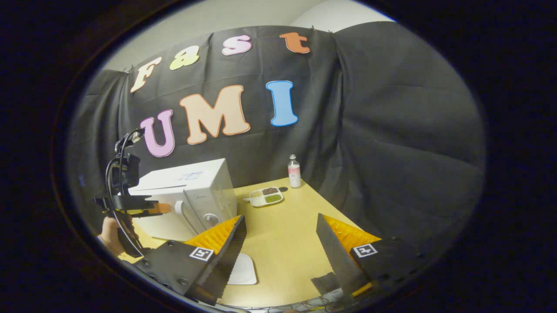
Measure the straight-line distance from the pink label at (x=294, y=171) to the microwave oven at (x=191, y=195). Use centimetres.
Straight line: 48.4 cm.
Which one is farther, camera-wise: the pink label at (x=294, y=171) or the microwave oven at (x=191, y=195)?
The pink label, by depth.
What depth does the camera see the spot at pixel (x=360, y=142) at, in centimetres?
71.7 cm from the camera.
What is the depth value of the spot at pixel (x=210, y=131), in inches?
Somewhere near 25.9 in.
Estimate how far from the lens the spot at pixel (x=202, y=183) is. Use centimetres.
About 31.8 cm.
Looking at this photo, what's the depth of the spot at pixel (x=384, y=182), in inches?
Approximately 23.1 in.
